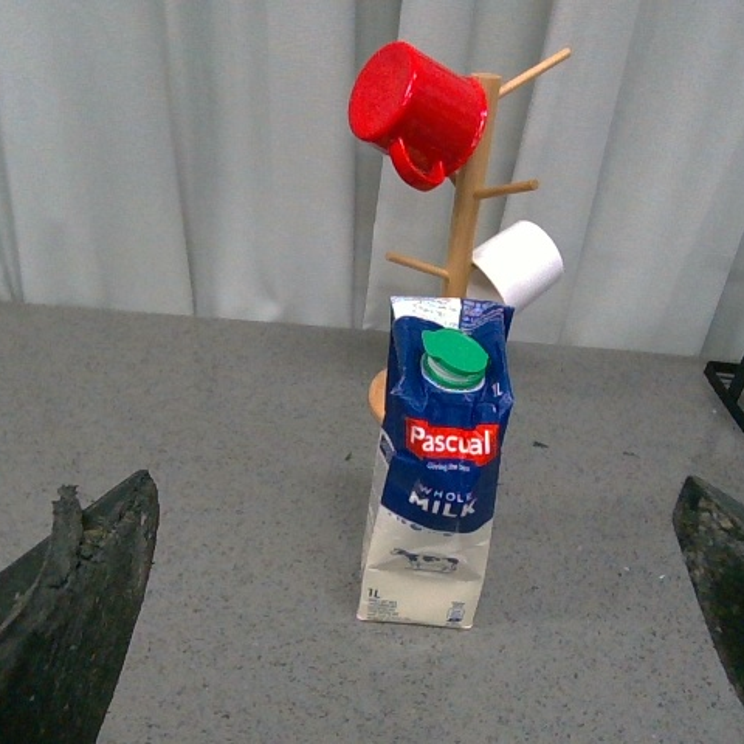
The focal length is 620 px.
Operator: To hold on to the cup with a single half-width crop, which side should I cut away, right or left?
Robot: left
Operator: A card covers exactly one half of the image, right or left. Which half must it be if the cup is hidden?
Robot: right
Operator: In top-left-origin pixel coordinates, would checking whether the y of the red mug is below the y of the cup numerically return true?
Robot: yes
